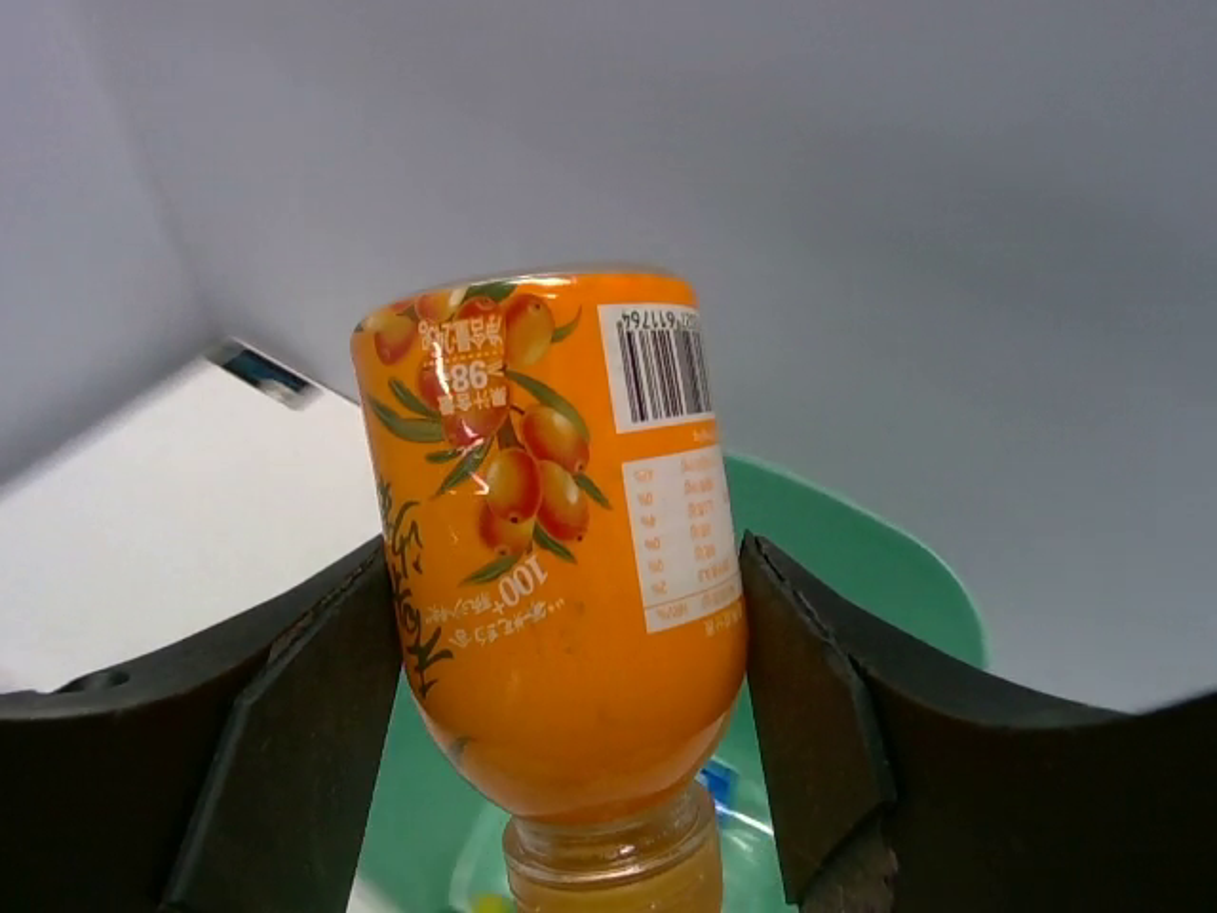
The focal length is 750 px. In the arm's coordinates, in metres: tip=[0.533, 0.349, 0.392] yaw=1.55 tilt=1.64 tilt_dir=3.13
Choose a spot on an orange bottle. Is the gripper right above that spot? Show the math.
Orange bottle: at (561, 533)
Going straight down, the gripper lands at: (577, 550)
Offset right in the image ≈ -0.003 m
Offset up in the image ≈ -0.023 m, ignoring height (the point only appears above the landing spot because of the viewpoint)
Image right, in the arm's axes = (cos(yaw), sin(yaw)) = (cos(1.55), sin(1.55)) = (0.021, 1.000)
Image up, in the arm's axes = (-sin(yaw), cos(yaw)) = (-1.000, 0.021)
Move = offset right × image right + offset up × image up = -0.003 × (0.021, 1.000) + (-0.023) × (-1.000, 0.021) = (0.023, -0.003) m
Goal = tip + move = (0.533, 0.349) + (0.023, -0.003) = (0.556, 0.346) m
Distance to move = √(0.023² + (-0.003)²) = 0.023 m
Lined up (within 0.02 m)? 0.023 ≥ 0.02, so no
